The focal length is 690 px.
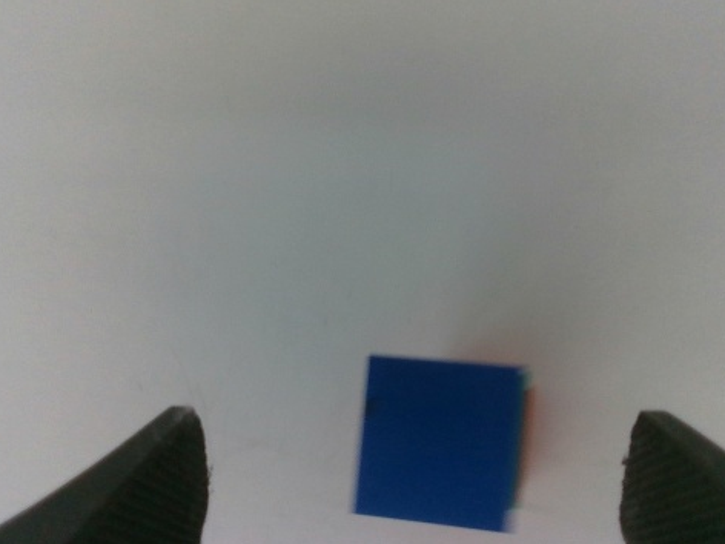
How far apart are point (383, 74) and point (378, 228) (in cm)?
8.8

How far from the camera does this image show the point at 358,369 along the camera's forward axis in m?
0.359

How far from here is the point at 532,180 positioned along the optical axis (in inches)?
14.27

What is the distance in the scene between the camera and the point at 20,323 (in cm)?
39.4

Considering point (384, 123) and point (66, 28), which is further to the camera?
point (66, 28)

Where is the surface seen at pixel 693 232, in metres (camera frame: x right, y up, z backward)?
(0.163, 0.019, -0.343)

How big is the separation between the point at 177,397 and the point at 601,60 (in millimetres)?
287

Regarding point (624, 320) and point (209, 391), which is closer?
point (624, 320)

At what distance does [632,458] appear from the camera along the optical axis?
11.4 cm

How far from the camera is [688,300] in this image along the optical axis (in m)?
0.337

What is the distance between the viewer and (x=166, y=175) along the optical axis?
399mm

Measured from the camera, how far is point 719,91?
0.354 metres

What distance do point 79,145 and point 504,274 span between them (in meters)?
0.258

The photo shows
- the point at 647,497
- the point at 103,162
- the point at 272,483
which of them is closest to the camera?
the point at 647,497

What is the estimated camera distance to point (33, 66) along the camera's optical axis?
0.428 meters

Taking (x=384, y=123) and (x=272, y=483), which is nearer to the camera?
(x=272, y=483)

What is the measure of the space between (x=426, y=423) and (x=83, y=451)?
9.29 inches

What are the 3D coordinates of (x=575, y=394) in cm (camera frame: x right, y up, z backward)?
(10.3, -5.9, -33.7)

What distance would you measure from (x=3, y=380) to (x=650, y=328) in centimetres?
34.5

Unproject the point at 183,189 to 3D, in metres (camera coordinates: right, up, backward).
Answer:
(-0.102, 0.047, -0.395)

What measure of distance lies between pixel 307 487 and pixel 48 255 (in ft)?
0.652

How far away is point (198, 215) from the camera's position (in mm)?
390

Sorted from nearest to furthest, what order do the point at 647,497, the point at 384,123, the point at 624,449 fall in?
the point at 647,497 → the point at 624,449 → the point at 384,123
